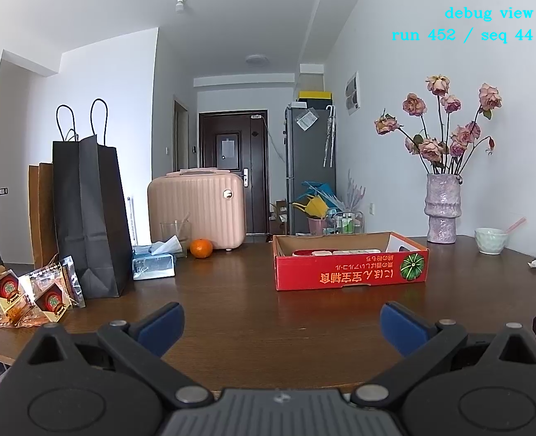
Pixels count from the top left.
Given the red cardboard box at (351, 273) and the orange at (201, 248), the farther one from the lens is the orange.
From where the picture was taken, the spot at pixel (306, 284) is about 58.8 centimetres away.
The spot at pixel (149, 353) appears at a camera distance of 7.5 centimetres.
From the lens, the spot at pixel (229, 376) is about 32.0 centimetres away.
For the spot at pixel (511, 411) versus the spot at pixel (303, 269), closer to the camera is the spot at pixel (511, 411).
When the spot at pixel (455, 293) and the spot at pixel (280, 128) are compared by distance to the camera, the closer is the spot at pixel (455, 293).
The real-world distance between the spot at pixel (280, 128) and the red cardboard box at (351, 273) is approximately 478.4 centimetres.
